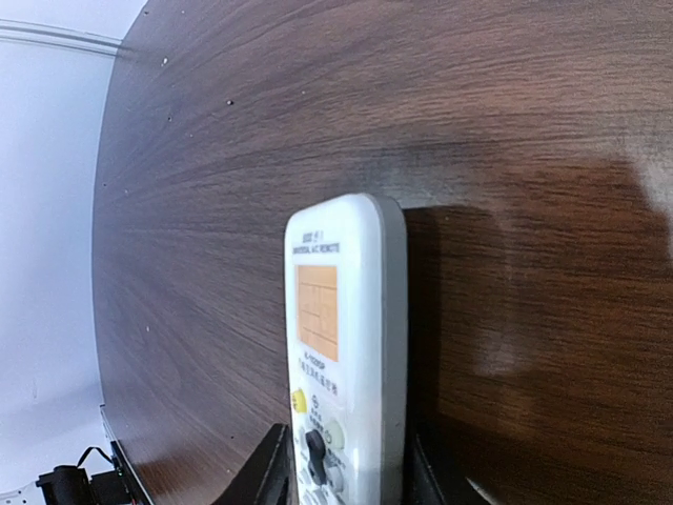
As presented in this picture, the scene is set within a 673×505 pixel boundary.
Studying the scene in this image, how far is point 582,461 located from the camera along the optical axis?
6.4 cm

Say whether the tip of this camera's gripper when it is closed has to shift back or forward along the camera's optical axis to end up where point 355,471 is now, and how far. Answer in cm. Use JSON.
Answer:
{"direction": "back", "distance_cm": 2.0}

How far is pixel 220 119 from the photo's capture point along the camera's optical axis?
17.9 centimetres

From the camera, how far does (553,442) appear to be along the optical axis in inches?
2.76

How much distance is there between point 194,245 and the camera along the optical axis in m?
0.198

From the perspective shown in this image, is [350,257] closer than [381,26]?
Yes

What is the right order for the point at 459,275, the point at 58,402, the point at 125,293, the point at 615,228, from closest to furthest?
the point at 615,228 → the point at 459,275 → the point at 125,293 → the point at 58,402

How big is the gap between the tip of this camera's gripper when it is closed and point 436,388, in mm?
30

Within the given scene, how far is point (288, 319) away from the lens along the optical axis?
0.104m

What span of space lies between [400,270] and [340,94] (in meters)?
0.076

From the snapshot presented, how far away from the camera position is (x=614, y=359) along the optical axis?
62 millimetres

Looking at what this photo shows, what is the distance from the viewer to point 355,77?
11.4 centimetres

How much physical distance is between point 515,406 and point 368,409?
1.57 inches

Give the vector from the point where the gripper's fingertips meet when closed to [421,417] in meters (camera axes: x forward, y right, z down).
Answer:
(0.005, 0.022, -0.005)

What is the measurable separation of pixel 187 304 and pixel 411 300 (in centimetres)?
15.8

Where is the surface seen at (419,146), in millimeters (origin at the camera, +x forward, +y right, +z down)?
(98, 22, -30)

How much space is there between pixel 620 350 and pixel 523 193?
45mm

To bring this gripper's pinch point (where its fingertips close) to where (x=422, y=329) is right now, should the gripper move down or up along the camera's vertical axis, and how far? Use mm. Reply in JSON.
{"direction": "up", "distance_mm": 32}

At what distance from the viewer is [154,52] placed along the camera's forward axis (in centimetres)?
29.5

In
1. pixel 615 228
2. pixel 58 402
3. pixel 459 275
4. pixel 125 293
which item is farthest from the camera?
pixel 58 402

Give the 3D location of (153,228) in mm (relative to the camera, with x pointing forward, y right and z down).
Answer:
(254, -149, -17)

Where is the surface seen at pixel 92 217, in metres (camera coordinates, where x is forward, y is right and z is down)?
(0.528, -0.446, -0.059)

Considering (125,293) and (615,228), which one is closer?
(615,228)

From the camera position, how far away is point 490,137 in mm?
84

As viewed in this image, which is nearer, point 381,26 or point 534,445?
point 534,445

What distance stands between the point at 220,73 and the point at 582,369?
0.217 meters
